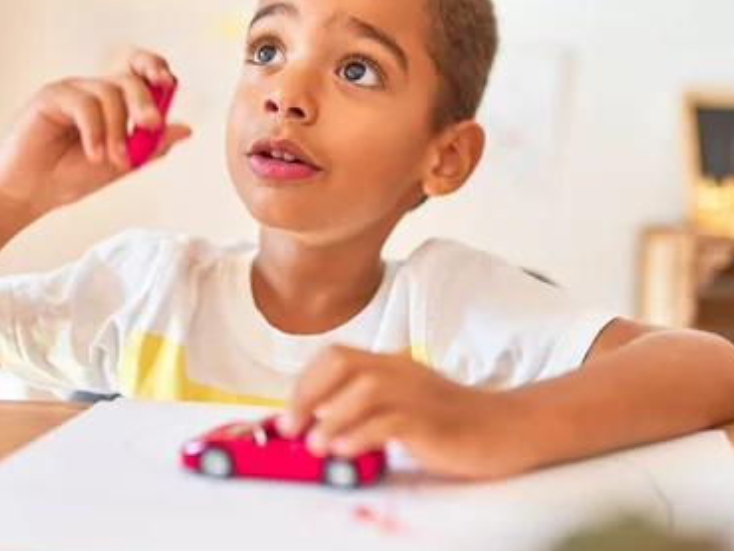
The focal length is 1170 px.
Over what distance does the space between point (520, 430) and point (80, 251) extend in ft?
6.35

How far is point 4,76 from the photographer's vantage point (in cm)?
228

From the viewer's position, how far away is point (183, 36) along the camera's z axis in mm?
2278

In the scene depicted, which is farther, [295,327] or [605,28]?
[605,28]

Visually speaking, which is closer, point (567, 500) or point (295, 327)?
point (567, 500)

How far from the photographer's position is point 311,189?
80 centimetres

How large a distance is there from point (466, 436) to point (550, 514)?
0.20ft

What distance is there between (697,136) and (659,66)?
16 centimetres

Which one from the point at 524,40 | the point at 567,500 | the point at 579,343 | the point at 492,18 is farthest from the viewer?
the point at 524,40

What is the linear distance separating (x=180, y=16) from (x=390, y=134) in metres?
1.53

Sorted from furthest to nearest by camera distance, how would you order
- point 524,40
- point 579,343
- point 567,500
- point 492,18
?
1. point 524,40
2. point 492,18
3. point 579,343
4. point 567,500

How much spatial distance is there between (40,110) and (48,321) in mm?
182

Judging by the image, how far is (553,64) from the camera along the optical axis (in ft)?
7.55

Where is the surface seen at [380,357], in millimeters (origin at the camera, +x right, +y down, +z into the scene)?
(6, 34, 490)

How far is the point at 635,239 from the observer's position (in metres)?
2.33

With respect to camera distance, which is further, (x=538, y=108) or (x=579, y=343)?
(x=538, y=108)

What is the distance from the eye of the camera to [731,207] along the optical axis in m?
2.16

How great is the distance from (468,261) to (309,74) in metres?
0.20

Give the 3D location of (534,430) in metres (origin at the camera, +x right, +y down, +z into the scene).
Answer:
(0.07, 0.07, 0.50)

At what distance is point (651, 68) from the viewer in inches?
91.1

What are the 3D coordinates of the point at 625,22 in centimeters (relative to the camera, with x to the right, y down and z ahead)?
(51, -50, 231)

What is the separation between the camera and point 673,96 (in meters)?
2.31

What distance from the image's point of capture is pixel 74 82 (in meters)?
0.77
